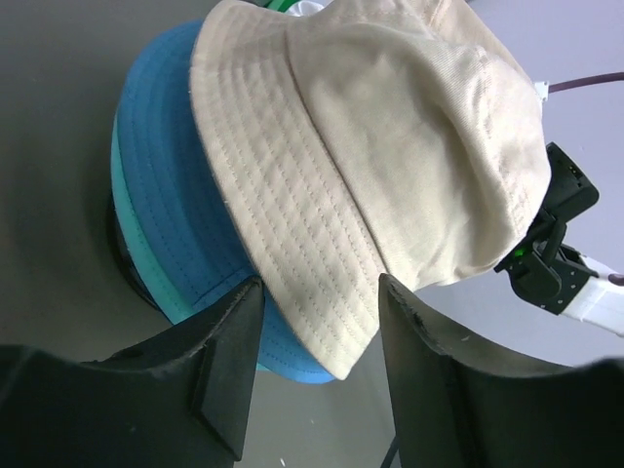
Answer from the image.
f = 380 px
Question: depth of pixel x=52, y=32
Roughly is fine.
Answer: It's roughly 28 centimetres from the lens.

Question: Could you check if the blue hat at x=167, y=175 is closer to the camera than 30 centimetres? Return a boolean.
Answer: true

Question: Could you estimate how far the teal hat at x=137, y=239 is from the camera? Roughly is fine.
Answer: Roughly 17 centimetres.

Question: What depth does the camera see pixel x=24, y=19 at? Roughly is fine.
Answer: Around 27 centimetres.

